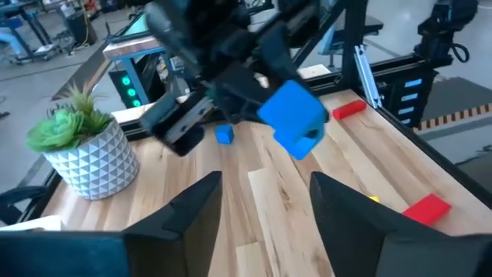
> If you want to line up with the blue block at <293, 111>, is it a left or a right move?
right
> By how much, and which way, is the red block at <431, 208> off to the side of the gripper, in cm? Number only. Positive means right.
24.7
> in gripper frame, up/down to the red block at <431, 208>, in cm? Number only. Positive means up.
-15.1
> To get the blue block at <293, 111> straight ahead of the gripper, up or down in its camera view?
up
